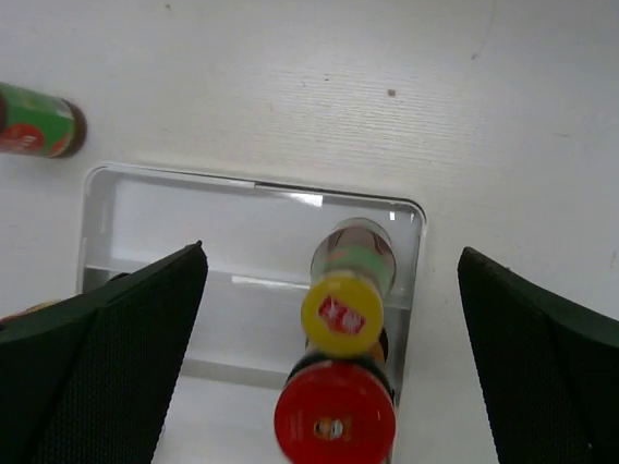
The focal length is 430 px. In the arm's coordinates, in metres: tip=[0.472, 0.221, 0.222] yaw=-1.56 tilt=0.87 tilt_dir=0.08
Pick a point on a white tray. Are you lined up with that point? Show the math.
White tray: at (259, 230)
Spot straight below the gripper: (361, 225)
Gap right in the image ~ -0.085 m
Gap up in the image ~ -0.006 m
Image right, in the arm's axes = (cos(yaw), sin(yaw)) = (cos(-1.56), sin(-1.56)) = (0.011, -1.000)
Image up, in the arm's axes = (-sin(yaw), cos(yaw)) = (1.000, 0.011)
Move = gap right * image right + gap up * image up = -0.085 * (0.011, -1.000) + (-0.006) * (1.000, 0.011) = (-0.007, 0.085) m
New position = tip + move = (0.472, 0.221) + (-0.007, 0.085) = (0.465, 0.306) m
Distance to move = sqrt((-0.007)**2 + 0.085**2) = 0.085 m
Lined up (within 0.02 m)? 0.085 >= 0.02, so no
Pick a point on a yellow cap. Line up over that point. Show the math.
Yellow cap: at (342, 306)
Spot straight below the gripper: (361, 225)
Gap right in the image ~ 0.003 m
Gap up in the image ~ -0.022 m
Image right, in the arm's axes = (cos(yaw), sin(yaw)) = (cos(-1.56), sin(-1.56)) = (0.011, -1.000)
Image up, in the arm's axes = (-sin(yaw), cos(yaw)) = (1.000, 0.011)
Move = gap right * image right + gap up * image up = 0.003 * (0.011, -1.000) + (-0.022) * (1.000, 0.011) = (-0.022, -0.003) m
New position = tip + move = (0.472, 0.221) + (-0.022, -0.003) = (0.450, 0.218) m
Distance to move = sqrt((-0.022)**2 + (-0.003)**2) = 0.022 m
Already lined up (within 0.02 m)? 0.022 >= 0.02, so no
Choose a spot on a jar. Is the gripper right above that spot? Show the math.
Jar: at (352, 267)
Spot straight below the gripper: (361, 225)
Gap right in the image ~ 0.006 m, ignoring height (the point only appears left of the landing spot because of the viewpoint)
Gap up in the image ~ -0.008 m
Image right, in the arm's axes = (cos(yaw), sin(yaw)) = (cos(-1.56), sin(-1.56)) = (0.011, -1.000)
Image up, in the arm's axes = (-sin(yaw), cos(yaw)) = (1.000, 0.011)
Move = gap right * image right + gap up * image up = 0.006 * (0.011, -1.000) + (-0.008) * (1.000, 0.011) = (-0.008, -0.006) m
New position = tip + move = (0.472, 0.221) + (-0.008, -0.006) = (0.464, 0.215) m
Distance to move = sqrt((-0.008)**2 + (-0.006)**2) = 0.010 m
Lined up (within 0.02 m)? 0.010 < 0.02, so yes
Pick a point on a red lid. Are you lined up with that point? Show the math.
Red lid: at (335, 412)
Spot straight below the gripper: (361, 225)
Gap right in the image ~ -0.006 m
Gap up in the image ~ -0.092 m
Image right, in the arm's axes = (cos(yaw), sin(yaw)) = (cos(-1.56), sin(-1.56)) = (0.011, -1.000)
Image up, in the arm's axes = (-sin(yaw), cos(yaw)) = (1.000, 0.011)
Move = gap right * image right + gap up * image up = -0.006 * (0.011, -1.000) + (-0.092) * (1.000, 0.011) = (-0.092, 0.005) m
New position = tip + move = (0.472, 0.221) + (-0.092, 0.005) = (0.380, 0.226) m
Distance to move = sqrt((-0.092)**2 + 0.005**2) = 0.092 m
Lined up (within 0.02 m)? 0.092 >= 0.02, so no
